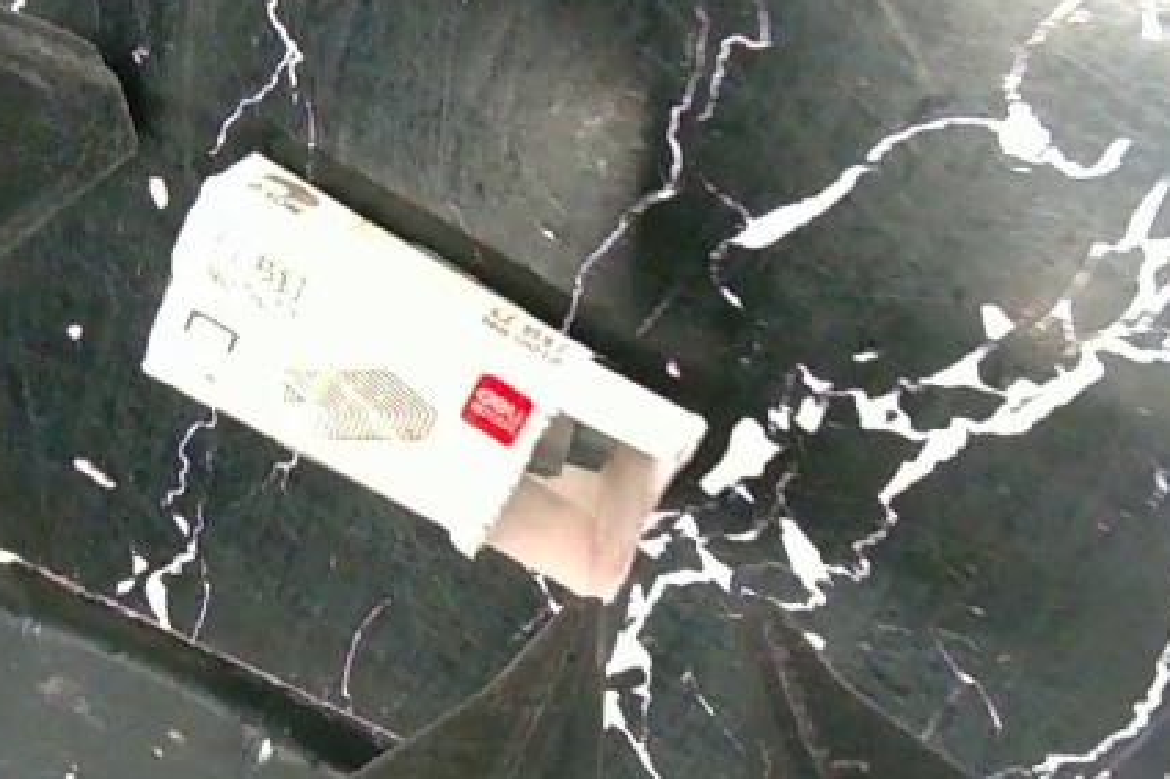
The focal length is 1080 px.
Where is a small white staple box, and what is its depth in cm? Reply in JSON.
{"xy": [315, 328], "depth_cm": 14.5}
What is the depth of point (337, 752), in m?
0.217
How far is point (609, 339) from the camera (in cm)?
15.9
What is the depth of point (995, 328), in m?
0.151
